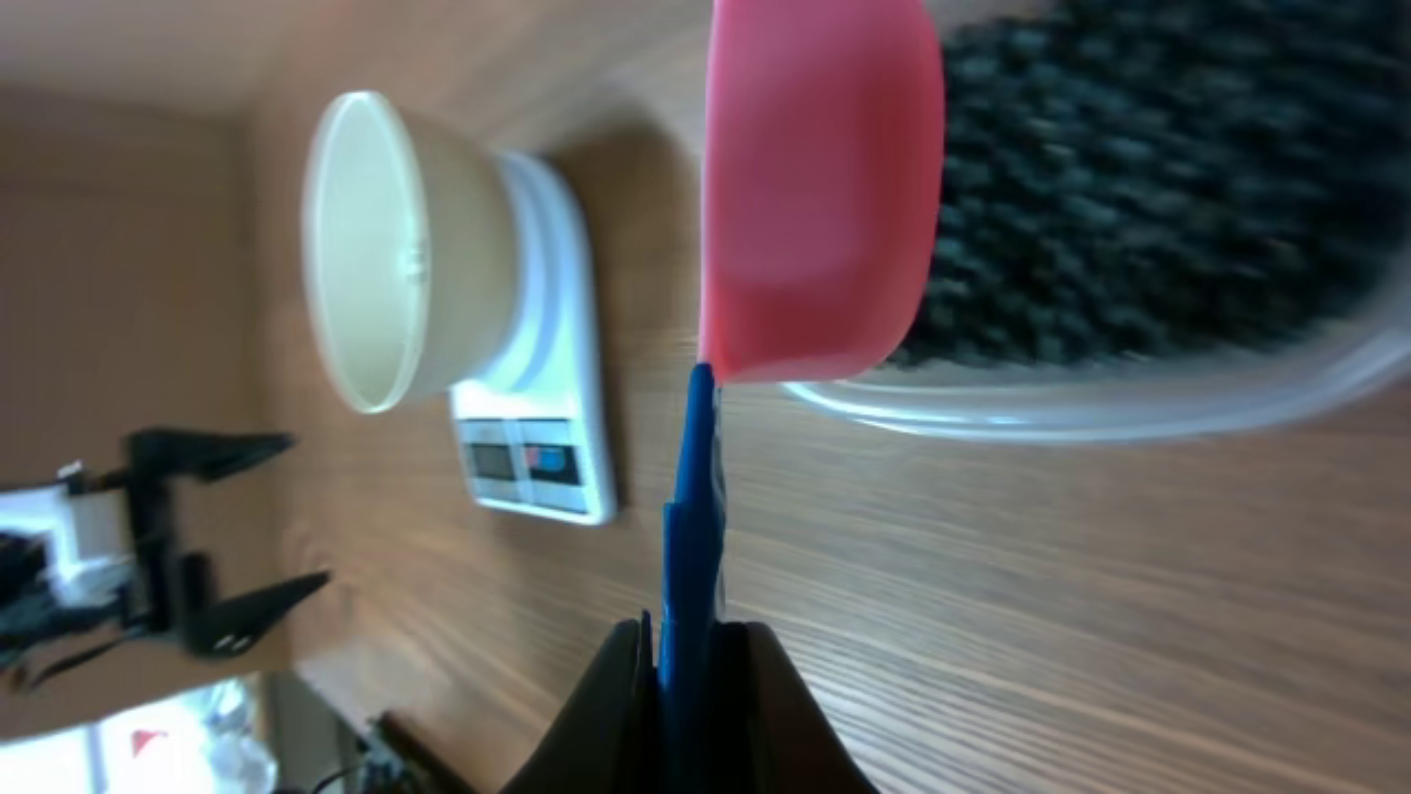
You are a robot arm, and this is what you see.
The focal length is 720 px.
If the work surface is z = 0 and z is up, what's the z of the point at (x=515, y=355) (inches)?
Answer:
~1.6 inches
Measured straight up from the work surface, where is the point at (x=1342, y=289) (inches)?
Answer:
~1.9 inches
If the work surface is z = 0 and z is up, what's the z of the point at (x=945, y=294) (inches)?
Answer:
~1.9 inches
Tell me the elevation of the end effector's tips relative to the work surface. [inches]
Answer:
~7.0 inches
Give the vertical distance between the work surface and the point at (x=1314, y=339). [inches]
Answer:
~1.8 inches
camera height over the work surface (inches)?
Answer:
~9.4 inches
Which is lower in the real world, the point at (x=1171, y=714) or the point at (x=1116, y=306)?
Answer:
the point at (x=1171, y=714)
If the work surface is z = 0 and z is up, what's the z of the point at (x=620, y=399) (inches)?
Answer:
~0.0 inches
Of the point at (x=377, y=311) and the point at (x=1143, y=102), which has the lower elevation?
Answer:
the point at (x=1143, y=102)
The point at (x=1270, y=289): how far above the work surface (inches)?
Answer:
~1.8 inches
